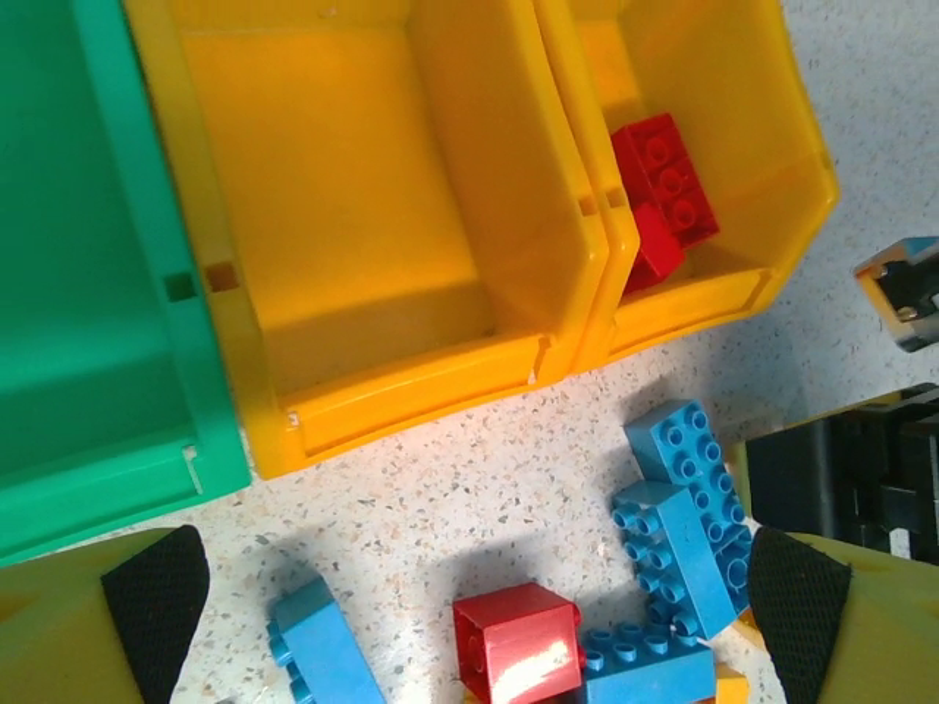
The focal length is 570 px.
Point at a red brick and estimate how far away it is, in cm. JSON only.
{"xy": [514, 647], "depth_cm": 20.7}
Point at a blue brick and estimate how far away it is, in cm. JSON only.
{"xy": [323, 647], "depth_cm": 18.3}
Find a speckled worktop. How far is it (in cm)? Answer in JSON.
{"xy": [440, 486], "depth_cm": 23.6}
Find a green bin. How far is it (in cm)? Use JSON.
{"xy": [88, 294], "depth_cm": 19.4}
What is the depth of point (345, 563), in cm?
21.8
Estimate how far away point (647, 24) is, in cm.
28.1
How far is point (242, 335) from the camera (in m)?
0.14
